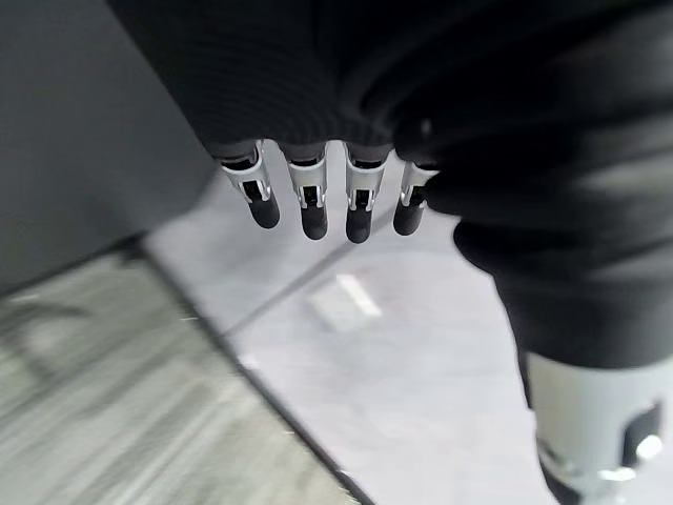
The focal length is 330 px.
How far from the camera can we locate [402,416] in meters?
0.596

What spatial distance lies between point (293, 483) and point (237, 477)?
0.452ft

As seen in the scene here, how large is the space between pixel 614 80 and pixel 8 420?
0.747 meters

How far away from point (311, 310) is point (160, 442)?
376 mm

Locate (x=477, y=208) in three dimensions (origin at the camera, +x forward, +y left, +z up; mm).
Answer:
(68, -27, 13)

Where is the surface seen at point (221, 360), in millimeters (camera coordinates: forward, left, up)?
(754, 279, -202)

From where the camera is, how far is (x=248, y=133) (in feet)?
0.293

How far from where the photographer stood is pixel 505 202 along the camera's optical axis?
2.45 inches

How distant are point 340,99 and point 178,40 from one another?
33mm

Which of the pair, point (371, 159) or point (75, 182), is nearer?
point (371, 159)

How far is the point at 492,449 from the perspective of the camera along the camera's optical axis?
53.6 centimetres

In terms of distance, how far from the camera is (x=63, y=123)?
0.219 metres

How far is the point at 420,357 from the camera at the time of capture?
0.511 meters

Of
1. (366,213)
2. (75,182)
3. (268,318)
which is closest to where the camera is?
(366,213)

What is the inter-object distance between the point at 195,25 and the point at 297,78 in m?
0.020

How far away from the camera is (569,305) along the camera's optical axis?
0.068 meters

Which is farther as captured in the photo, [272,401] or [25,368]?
[272,401]

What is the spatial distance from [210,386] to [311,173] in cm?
69.6

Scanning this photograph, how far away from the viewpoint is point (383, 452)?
0.674 m

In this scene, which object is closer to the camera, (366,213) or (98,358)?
(366,213)

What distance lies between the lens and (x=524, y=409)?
0.473 m

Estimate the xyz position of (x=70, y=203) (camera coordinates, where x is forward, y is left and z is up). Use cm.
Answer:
(31.1, 25.6, 6.4)

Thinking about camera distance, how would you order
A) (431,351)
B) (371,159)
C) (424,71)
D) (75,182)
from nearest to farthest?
(424,71) → (371,159) → (75,182) → (431,351)
